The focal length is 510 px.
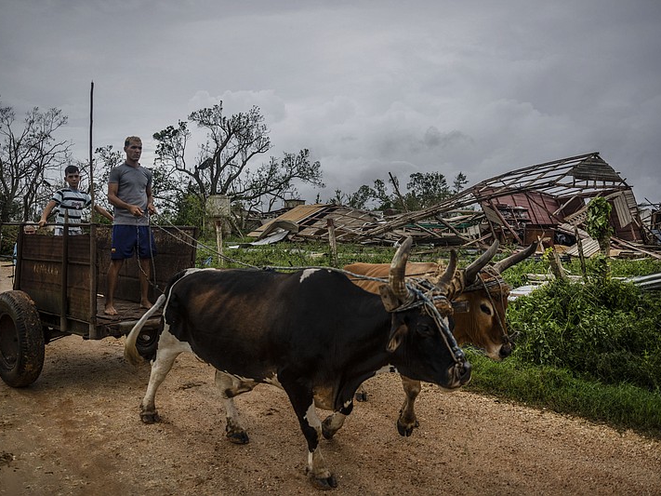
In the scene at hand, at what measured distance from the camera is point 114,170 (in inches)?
220

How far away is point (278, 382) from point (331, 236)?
6.27 metres

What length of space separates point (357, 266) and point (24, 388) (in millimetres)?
3946

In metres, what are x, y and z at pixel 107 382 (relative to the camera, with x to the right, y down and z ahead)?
(-2.59, 1.57, 5.95)

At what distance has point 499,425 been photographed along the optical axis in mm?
4867

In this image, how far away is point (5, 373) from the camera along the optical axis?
5.58 metres

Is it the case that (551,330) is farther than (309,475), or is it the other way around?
(551,330)

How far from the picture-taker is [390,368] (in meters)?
3.97

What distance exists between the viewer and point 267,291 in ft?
13.7

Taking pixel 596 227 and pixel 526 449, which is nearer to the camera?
pixel 526 449

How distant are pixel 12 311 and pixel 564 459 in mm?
5640

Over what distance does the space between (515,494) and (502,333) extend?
5.34ft

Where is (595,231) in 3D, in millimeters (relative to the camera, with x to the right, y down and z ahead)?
(4948, -311, 9299)

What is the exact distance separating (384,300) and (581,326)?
4172 millimetres

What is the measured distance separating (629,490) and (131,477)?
371 centimetres

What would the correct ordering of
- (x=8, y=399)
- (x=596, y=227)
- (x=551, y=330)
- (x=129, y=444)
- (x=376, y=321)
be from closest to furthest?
1. (x=376, y=321)
2. (x=129, y=444)
3. (x=8, y=399)
4. (x=551, y=330)
5. (x=596, y=227)

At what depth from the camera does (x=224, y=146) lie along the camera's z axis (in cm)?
3713

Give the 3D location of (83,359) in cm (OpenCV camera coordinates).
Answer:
(-334, 151, 693)

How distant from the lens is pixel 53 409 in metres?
5.05

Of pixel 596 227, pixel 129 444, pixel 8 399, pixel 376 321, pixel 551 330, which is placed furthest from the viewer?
pixel 596 227

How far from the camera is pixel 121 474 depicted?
3858mm

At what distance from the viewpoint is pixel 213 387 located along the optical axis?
588 centimetres

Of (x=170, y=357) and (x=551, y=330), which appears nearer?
(x=170, y=357)
